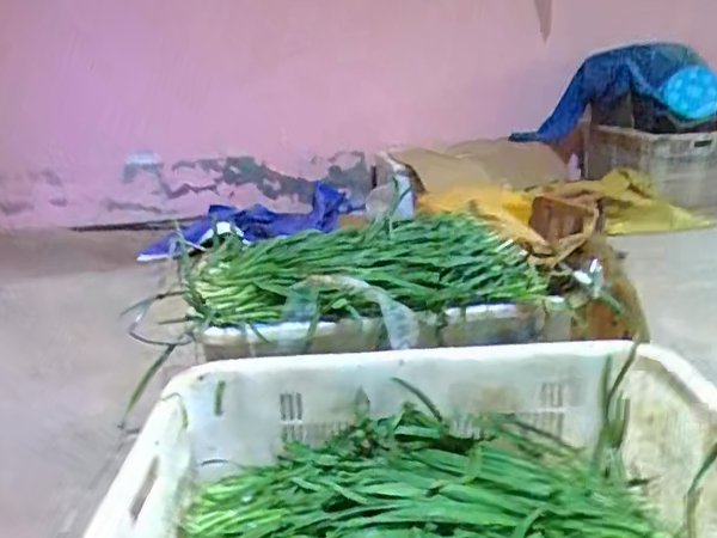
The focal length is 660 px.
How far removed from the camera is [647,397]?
0.94 meters

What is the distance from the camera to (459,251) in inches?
46.01

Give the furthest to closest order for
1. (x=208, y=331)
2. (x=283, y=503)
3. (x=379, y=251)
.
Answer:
(x=379, y=251) > (x=208, y=331) > (x=283, y=503)

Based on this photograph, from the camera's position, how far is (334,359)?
95.7cm

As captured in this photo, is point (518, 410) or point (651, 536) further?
point (518, 410)

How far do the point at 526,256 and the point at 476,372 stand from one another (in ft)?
0.98

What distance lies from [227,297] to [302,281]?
6.16 inches

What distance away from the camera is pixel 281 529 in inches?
31.57

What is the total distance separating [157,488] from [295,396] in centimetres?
25.1

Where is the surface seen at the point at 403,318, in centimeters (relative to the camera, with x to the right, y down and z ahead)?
(7.3, 8.0, 107.5)

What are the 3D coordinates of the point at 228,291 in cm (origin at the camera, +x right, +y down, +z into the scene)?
(-23.2, 3.9, 118.5)

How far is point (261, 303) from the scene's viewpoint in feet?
3.71

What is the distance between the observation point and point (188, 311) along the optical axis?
1157 millimetres

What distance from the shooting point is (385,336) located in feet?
3.49

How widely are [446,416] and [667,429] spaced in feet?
1.00

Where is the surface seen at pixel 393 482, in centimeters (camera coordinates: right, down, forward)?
(4.3, 26.0, 81.0)

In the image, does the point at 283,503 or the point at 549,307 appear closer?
the point at 283,503

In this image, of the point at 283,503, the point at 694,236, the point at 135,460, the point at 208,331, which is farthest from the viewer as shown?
the point at 694,236

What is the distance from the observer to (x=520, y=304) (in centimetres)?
109.5

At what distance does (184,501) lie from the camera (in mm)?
876

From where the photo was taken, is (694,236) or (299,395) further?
(694,236)

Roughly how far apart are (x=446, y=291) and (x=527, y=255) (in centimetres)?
17.5

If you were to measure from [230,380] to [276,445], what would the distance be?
130 millimetres
